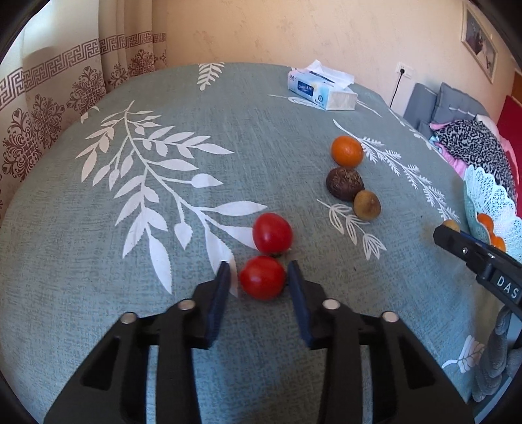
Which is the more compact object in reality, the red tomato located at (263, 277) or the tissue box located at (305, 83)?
The red tomato.
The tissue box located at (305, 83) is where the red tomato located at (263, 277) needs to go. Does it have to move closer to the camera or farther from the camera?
Farther.
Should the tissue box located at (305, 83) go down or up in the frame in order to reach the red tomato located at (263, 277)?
Down.
